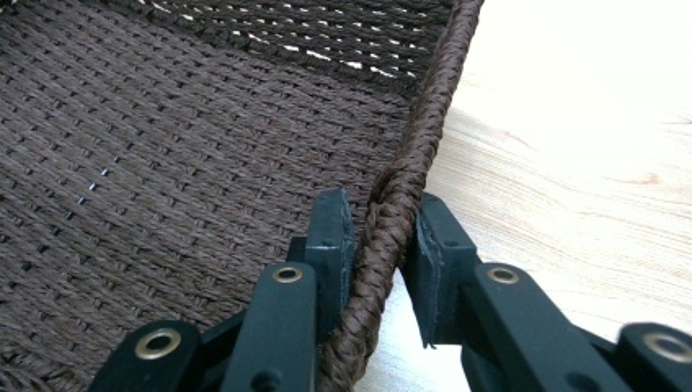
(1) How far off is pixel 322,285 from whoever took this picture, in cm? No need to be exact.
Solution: 8
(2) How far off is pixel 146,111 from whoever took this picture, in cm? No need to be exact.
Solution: 24
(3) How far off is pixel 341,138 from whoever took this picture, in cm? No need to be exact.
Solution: 22
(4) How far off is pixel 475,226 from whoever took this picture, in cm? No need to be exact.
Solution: 21
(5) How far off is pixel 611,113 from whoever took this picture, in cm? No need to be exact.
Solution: 26
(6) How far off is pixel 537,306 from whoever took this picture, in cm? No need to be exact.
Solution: 6
